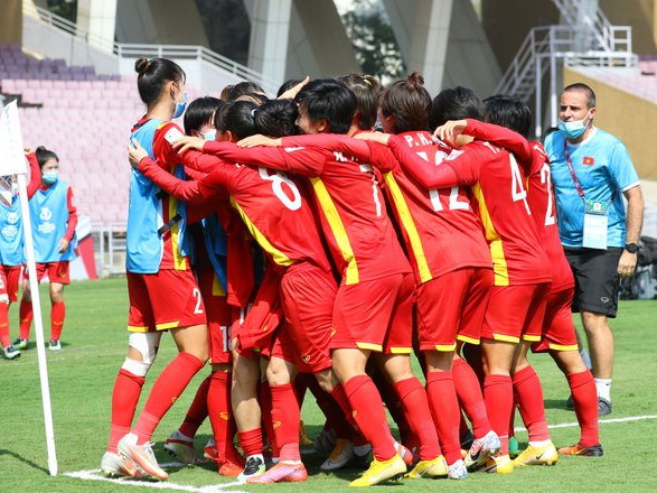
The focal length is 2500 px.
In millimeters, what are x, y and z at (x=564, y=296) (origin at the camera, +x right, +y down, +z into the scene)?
(1486, 313, 15701)

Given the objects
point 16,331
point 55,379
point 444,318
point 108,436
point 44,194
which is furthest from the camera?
point 16,331

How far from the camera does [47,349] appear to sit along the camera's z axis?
2902 centimetres

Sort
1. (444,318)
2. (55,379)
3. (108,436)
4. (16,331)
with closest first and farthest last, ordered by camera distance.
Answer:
(444,318) < (108,436) < (55,379) < (16,331)

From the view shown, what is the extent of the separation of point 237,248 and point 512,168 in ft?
5.48

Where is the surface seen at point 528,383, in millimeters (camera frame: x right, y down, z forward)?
(1201, 822, 14960)

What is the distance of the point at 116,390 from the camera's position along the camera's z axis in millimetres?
14634

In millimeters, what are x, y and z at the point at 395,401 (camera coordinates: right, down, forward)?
(427, 985, 15859)

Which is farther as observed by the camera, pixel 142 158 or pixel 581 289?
pixel 581 289

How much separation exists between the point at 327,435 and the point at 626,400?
13.7ft

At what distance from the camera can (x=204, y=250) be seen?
1511 cm

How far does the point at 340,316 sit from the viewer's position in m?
13.4

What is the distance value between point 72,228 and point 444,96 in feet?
46.7

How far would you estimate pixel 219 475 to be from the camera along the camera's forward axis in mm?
14555

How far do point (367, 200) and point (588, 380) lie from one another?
95.9 inches

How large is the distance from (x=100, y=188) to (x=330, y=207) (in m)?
56.1

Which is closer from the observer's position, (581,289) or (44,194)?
(581,289)

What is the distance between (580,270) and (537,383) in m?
3.45

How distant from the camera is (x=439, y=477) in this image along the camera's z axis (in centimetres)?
1391

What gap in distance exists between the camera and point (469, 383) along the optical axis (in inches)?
565

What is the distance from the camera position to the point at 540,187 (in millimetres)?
15374

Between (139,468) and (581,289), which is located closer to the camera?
(139,468)

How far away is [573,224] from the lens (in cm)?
1831
